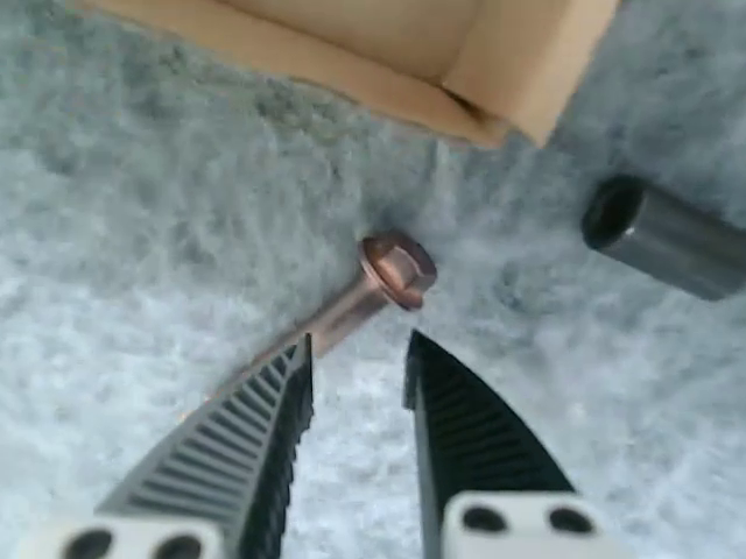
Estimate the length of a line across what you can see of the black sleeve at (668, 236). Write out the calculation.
Real size ~ 1.8 cm
Edge pixels: (651, 275), (685, 201)
Apparent size = sqrt((685 - 651)**2 + (275 - 201)**2) = 81 px
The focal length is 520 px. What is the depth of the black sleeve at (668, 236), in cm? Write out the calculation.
Distance from the camera = focal length * real size / apparent size = 520 * 1.8 / 81 = 11.6 cm
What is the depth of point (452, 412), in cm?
9.7
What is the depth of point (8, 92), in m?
0.116
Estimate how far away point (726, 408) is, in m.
0.155
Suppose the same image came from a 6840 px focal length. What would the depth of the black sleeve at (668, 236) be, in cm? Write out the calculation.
Distance from the camera = focal length * real size / apparent size = 6840 * 1.8 / 81 = 152.0 cm
